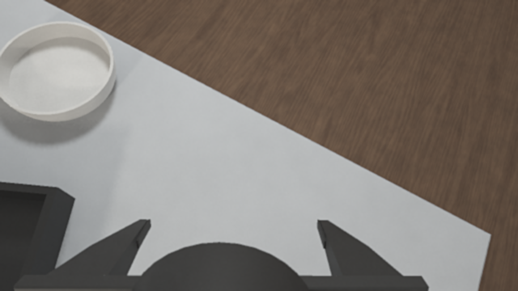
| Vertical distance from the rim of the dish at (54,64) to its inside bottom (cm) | 1.3 |
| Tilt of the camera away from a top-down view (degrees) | 24 |
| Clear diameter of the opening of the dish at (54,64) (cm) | 7.5 |
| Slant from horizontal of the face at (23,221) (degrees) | 0 |
